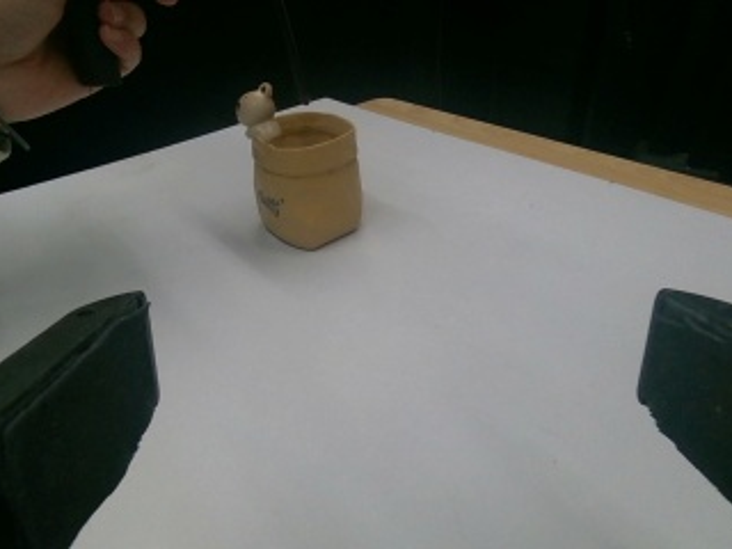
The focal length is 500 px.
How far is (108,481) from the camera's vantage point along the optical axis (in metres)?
0.072

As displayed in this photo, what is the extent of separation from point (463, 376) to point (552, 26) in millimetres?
1458

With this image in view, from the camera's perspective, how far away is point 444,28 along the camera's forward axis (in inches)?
57.95

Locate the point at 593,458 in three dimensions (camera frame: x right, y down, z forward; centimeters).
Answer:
(9.7, 7.9, 21.4)

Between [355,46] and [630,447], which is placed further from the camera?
[355,46]

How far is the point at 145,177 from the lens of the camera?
1.596 ft

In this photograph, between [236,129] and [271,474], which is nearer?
[271,474]

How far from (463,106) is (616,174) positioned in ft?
3.948

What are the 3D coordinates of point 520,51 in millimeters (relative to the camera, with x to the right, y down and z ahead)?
(452, -655, 1466)

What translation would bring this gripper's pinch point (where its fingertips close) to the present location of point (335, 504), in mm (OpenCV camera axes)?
(-18, 87, 89)

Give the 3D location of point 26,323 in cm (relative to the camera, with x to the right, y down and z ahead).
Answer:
(-21.5, 3.1, 30.6)

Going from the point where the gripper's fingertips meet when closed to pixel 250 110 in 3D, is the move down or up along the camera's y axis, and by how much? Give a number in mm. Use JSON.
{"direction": "up", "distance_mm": 118}

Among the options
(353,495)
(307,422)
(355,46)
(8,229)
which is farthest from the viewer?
(355,46)

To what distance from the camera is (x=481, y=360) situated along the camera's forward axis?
26.4cm

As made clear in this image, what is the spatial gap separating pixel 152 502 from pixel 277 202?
0.204m

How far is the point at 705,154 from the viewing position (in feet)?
6.114

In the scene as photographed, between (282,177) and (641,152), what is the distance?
2.067 m

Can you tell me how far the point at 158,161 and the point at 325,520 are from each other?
0.443m

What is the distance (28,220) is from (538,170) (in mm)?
452

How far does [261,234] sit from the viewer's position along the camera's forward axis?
0.383m

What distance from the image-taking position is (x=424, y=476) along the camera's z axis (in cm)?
21.0

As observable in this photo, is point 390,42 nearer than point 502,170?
No

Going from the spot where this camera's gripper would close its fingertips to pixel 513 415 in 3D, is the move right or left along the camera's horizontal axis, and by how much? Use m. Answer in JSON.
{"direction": "right", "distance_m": 0.063}

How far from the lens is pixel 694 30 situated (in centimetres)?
172.0

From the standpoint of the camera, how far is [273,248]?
0.366 m

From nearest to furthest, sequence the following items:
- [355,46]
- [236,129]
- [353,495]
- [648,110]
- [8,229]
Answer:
[353,495], [8,229], [236,129], [355,46], [648,110]

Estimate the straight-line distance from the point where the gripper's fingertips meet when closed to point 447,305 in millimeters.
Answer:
196
